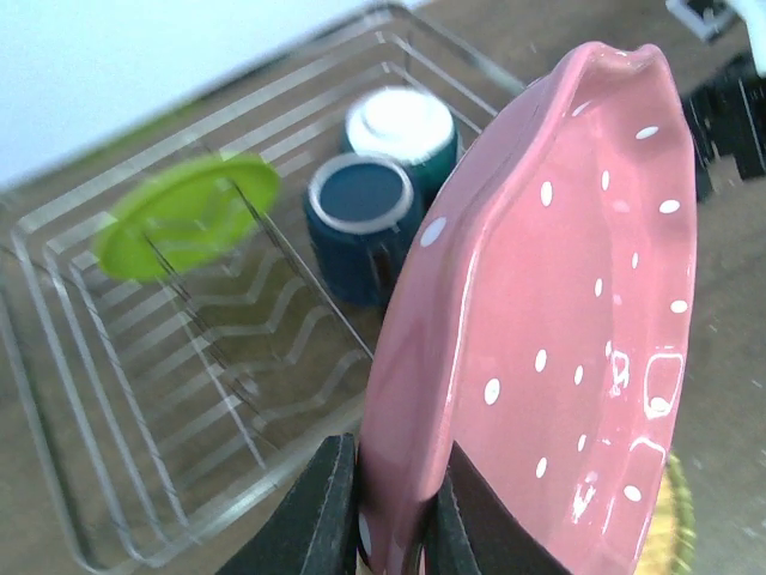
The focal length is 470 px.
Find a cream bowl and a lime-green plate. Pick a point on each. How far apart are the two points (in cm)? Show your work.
Cream bowl: at (401, 126), depth ~ 39.0 cm
Lime-green plate: at (186, 215), depth ~ 35.7 cm
Offset in the image plane ~ 18.4 cm
Depth offset = 39.0 - 35.7 = 3.3 cm
Straight-line distance = sqrt(offset in the image plane**2 + depth offset**2) = sqrt(18.4**2 + 3.3**2) = 18.7 cm
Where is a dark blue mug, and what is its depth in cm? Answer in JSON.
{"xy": [356, 216], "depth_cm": 31.8}
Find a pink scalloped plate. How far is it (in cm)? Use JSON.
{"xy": [563, 337], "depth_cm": 14.1}
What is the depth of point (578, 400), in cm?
15.5
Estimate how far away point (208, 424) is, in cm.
37.3
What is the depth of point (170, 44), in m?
0.501
